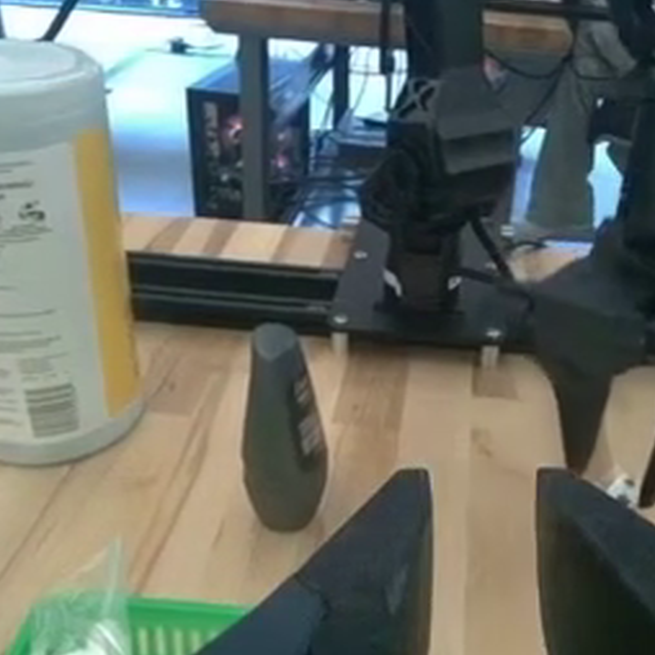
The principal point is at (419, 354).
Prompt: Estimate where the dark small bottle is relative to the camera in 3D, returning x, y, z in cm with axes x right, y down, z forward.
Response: (-6.5, 4.1, 40.8)

